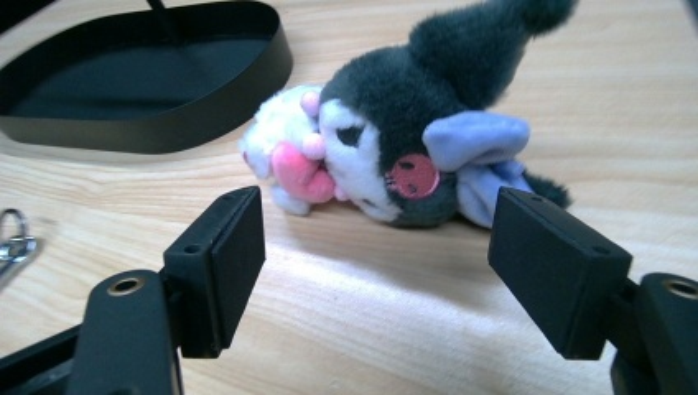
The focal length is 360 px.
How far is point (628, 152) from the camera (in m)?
0.157
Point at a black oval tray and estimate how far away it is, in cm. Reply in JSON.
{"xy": [122, 86], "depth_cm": 31.7}
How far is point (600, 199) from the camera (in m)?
0.146
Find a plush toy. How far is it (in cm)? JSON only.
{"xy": [386, 139], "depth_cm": 12.7}
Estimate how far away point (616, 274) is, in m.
0.066
